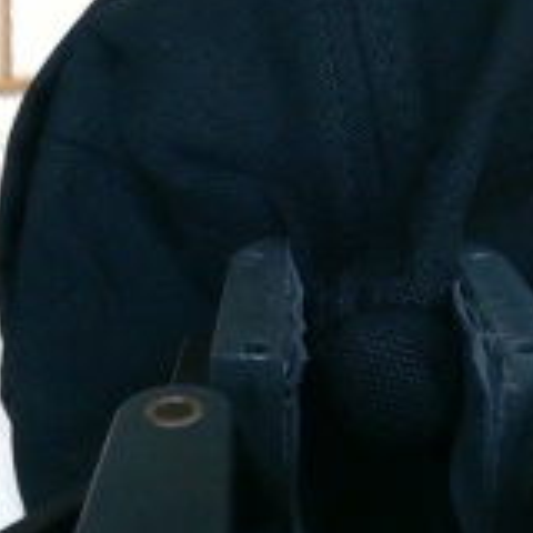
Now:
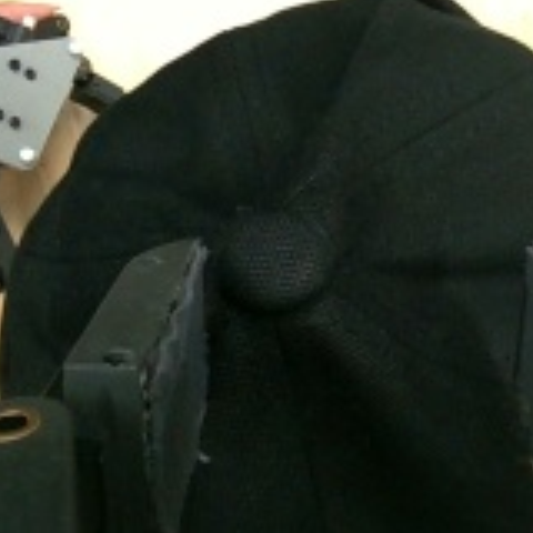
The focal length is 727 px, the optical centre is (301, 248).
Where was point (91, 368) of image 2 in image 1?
on the gripper
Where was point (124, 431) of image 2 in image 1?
on the gripper
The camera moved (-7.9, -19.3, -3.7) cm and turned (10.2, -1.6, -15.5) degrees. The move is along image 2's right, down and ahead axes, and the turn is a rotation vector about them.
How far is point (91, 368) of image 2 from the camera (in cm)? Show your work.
In image 1: it moves with the camera, so can't triangulate
Estimated depth ≈ 7.1 cm
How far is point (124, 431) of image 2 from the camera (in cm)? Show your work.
In image 1: it moves with the camera, so can't triangulate
Estimated depth ≈ 7.2 cm
